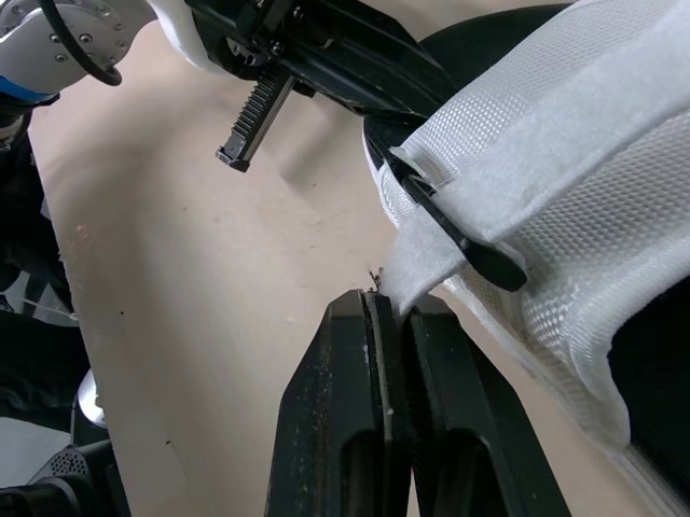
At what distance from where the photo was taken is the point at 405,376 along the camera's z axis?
0.227ft

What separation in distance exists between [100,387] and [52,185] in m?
0.166

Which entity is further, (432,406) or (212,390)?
(212,390)

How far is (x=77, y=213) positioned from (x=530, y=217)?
0.283m

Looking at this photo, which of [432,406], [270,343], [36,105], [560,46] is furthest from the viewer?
[36,105]

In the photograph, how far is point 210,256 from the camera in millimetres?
201

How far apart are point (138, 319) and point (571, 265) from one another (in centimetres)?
19.7

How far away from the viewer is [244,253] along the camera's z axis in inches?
7.57

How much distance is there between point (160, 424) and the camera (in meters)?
0.180

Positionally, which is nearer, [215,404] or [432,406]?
[432,406]

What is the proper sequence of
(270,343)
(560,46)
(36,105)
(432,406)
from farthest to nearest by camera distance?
(36,105) > (270,343) > (560,46) > (432,406)

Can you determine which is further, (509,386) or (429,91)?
(429,91)

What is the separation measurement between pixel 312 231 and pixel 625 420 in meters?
0.126

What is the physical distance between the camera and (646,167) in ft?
0.260

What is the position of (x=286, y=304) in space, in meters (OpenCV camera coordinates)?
(-0.025, 0.018, 0.172)

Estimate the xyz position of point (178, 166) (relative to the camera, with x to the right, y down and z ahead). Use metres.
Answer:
(-0.094, -0.052, 0.234)

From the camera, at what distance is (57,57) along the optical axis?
0.210m

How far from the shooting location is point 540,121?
0.231ft

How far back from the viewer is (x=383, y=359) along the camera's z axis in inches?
2.61

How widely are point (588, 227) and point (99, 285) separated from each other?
0.238 meters

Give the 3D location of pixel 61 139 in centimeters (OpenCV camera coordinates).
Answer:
(-20.8, -8.9, 30.6)

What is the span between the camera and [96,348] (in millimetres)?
216

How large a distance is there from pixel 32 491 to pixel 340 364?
1.065ft
